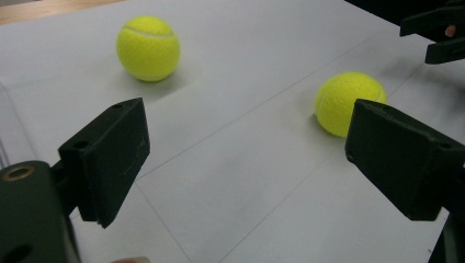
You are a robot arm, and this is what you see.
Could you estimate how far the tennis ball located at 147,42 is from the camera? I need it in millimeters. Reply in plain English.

The camera sees the tennis ball located at 147,42 at a depth of 230 mm.

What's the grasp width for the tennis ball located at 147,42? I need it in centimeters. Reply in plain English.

The tennis ball located at 147,42 has a width of 6.2 cm.

